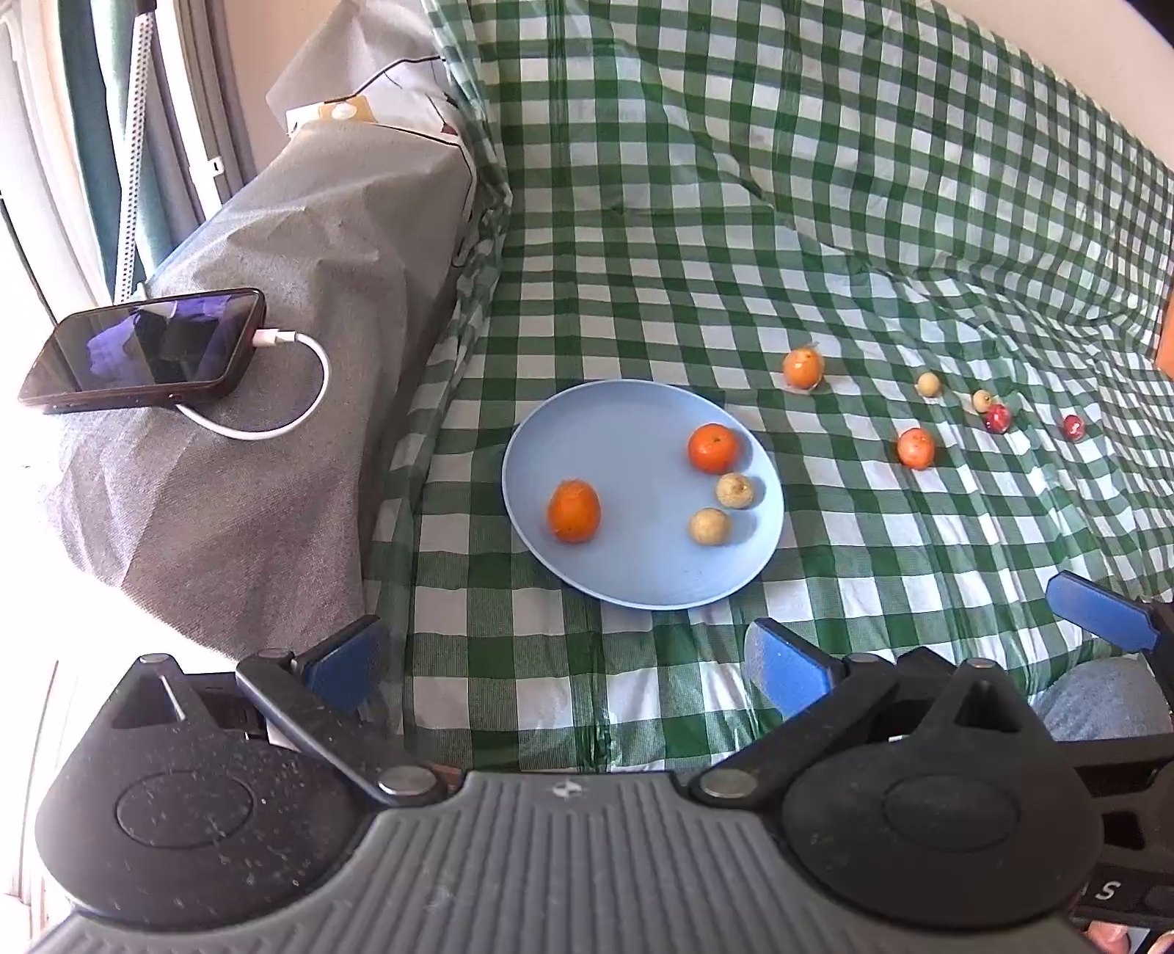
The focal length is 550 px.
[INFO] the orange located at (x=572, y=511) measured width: 1.3 in.
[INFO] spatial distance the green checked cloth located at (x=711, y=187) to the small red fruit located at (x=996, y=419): 16.6 in.
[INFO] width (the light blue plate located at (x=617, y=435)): 7.6 in.
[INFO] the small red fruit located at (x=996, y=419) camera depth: 17.9 in.
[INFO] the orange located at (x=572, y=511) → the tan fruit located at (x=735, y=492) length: 4.6 in.
